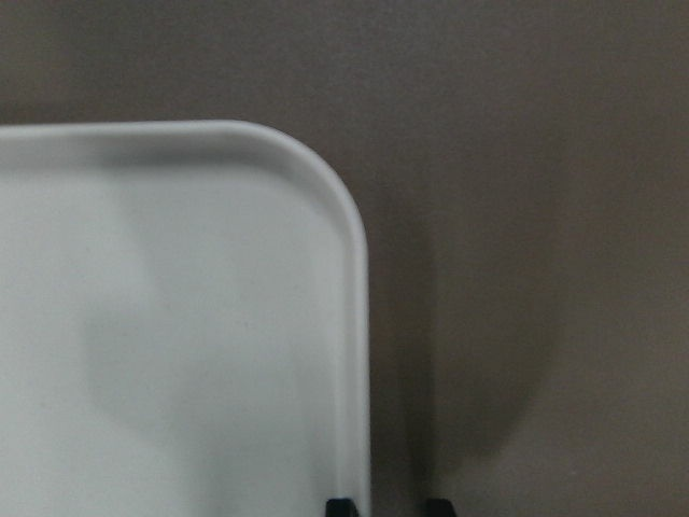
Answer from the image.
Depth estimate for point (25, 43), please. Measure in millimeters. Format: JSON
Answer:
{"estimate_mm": 126}
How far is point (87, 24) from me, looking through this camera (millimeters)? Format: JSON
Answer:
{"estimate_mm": 126}
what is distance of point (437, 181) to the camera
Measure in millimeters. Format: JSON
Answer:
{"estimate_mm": 135}
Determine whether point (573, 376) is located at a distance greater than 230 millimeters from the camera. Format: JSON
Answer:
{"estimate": false}
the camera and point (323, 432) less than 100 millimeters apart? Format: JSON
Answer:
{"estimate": false}
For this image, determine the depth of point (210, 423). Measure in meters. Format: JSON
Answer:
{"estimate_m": 0.144}
